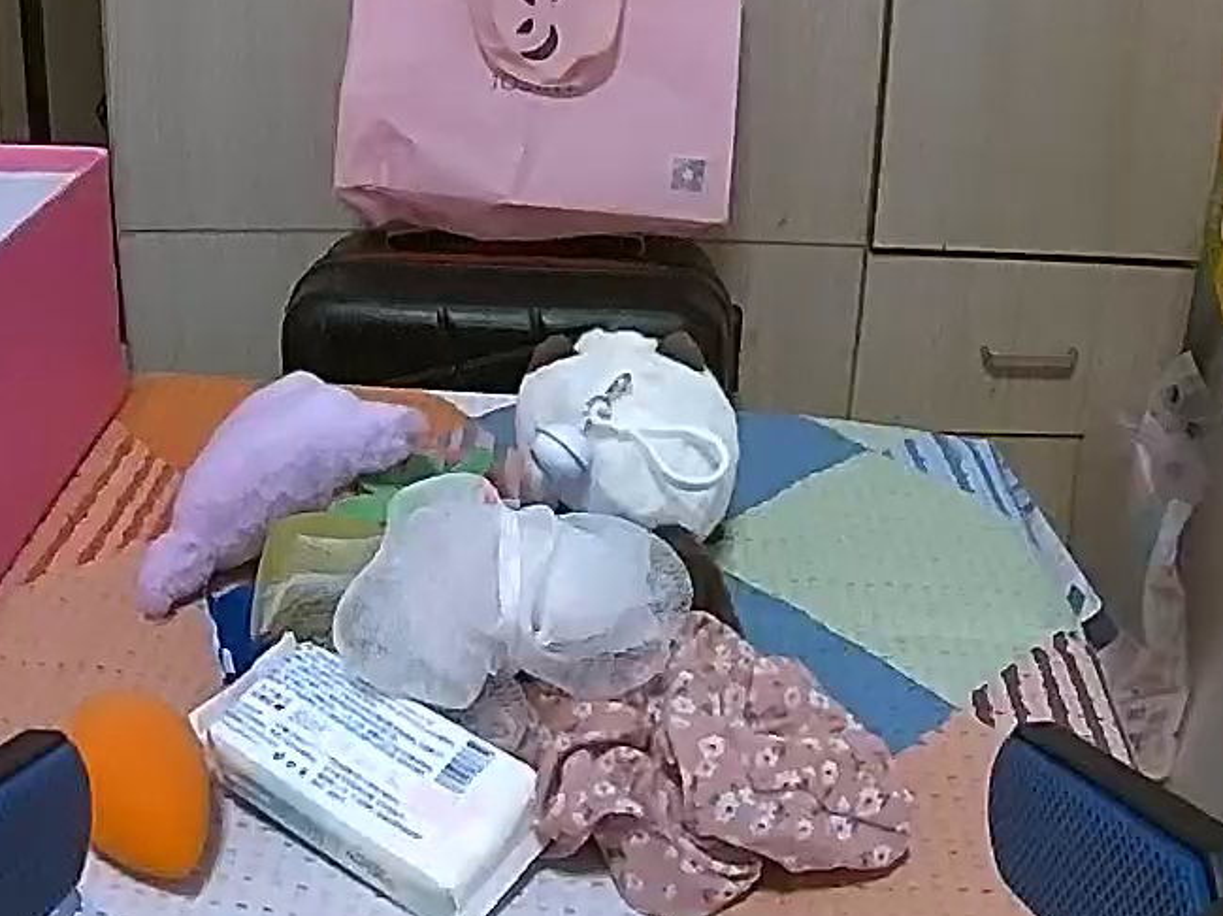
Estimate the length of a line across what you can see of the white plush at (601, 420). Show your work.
True size ≈ 7.7 cm
Opposite edges: (515, 401), (739, 451)
Apparent size = √((739 − 515)² + (451 − 401)²) = 230 px
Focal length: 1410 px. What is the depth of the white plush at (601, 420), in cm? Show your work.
Distance = focal length × true size / apparent size = 1410 × 7.7 / 230 = 47.2 cm
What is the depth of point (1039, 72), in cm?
118.8
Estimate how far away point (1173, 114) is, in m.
1.199
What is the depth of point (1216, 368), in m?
1.238
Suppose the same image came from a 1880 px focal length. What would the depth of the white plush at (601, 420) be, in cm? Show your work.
Distance = focal length × true size / apparent size = 1880 × 7.7 / 230 = 62.9 cm
